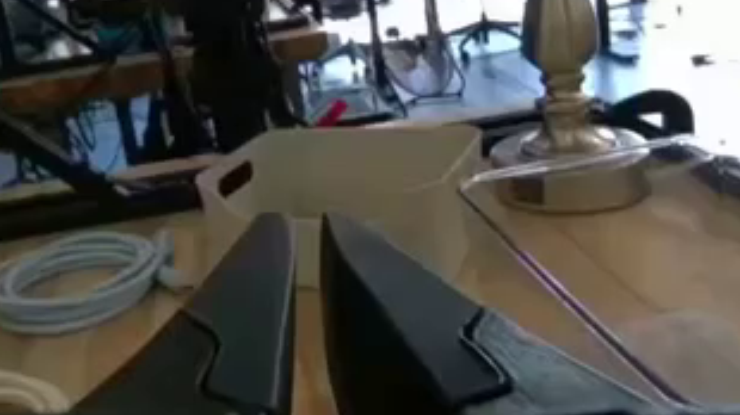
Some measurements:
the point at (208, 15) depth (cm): 57.1
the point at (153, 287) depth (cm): 60.3
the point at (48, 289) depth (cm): 62.0
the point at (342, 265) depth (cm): 9.1
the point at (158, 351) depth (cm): 6.7
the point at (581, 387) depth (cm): 6.6
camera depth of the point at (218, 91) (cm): 72.6
